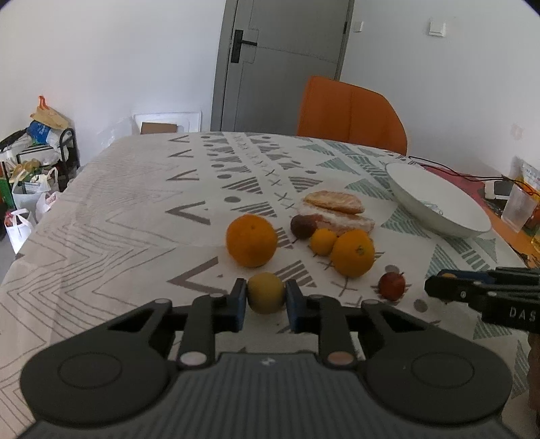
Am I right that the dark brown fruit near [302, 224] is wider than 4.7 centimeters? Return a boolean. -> false
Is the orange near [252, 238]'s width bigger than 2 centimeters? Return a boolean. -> true
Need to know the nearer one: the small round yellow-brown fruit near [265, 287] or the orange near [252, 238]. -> the small round yellow-brown fruit
